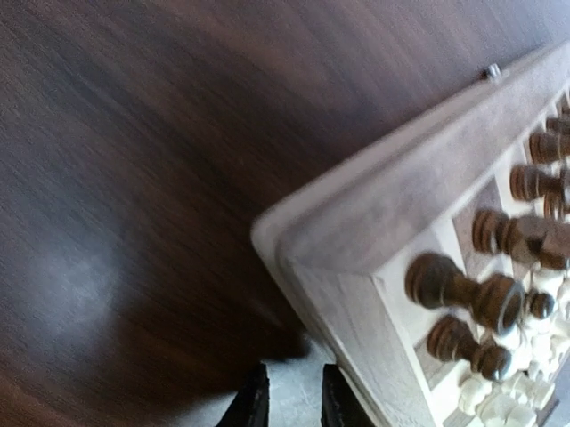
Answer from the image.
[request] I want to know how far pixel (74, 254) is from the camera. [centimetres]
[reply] I'd estimate 6.9 centimetres.
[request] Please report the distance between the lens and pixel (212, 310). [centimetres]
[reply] 8.6 centimetres from the camera.
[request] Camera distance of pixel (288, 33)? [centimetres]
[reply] That's 8.4 centimetres.
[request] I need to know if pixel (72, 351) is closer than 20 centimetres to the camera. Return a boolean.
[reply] True
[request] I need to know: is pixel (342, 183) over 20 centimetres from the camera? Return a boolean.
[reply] False
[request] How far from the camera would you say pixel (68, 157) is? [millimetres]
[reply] That's 65 millimetres.
